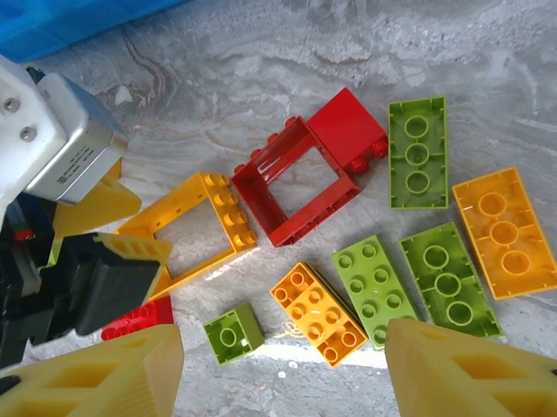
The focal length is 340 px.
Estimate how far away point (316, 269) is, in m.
0.237
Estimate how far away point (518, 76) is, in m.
0.193
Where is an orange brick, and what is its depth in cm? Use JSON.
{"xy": [505, 230], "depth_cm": 17.7}
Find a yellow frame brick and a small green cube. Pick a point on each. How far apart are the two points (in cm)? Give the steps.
Yellow frame brick: at (228, 213), depth ≈ 23.9 cm
Small green cube: at (233, 333), depth ≈ 23.8 cm
Gap in the image plane ≈ 8.4 cm
Depth gap = 23.9 - 23.8 = 0.1 cm
Total distance = √(gap in the image plane² + depth gap²) = √(8.4² + 0.1²) = 8.4 cm
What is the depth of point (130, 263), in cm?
17.5
